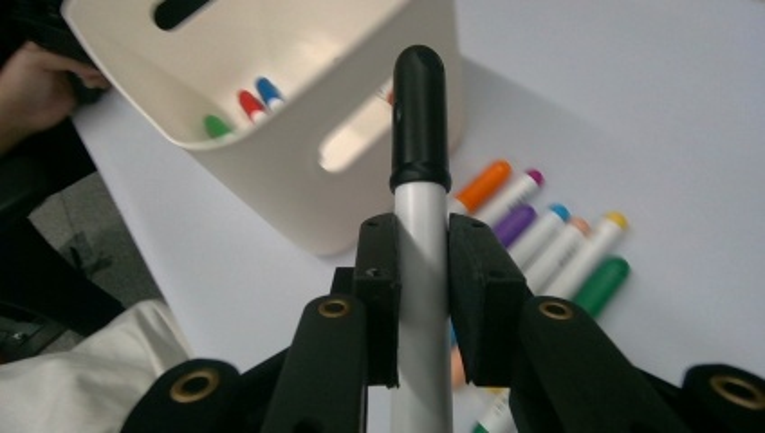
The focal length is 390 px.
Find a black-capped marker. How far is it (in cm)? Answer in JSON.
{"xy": [419, 136], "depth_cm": 10.3}
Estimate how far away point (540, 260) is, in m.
0.246
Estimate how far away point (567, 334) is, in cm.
6.1
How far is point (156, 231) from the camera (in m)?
0.358
